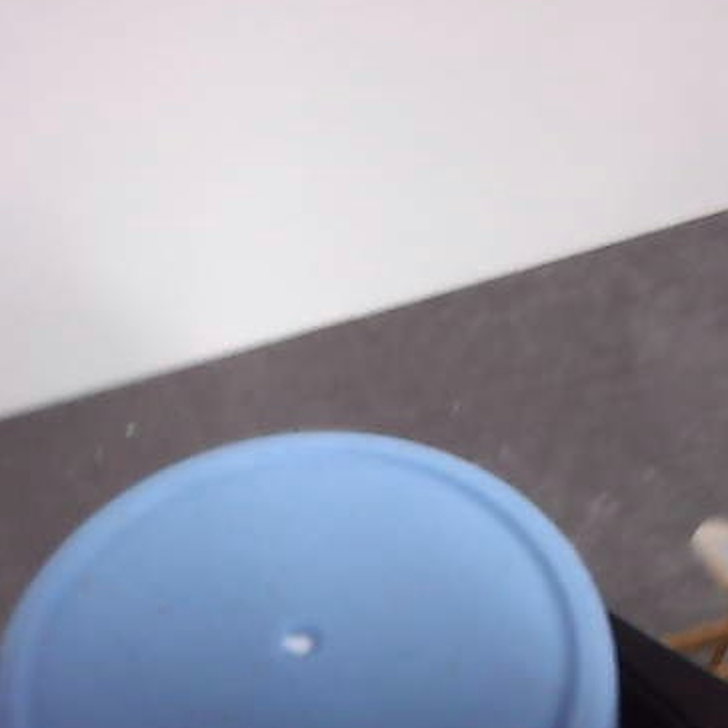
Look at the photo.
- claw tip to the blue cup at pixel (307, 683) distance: 50mm
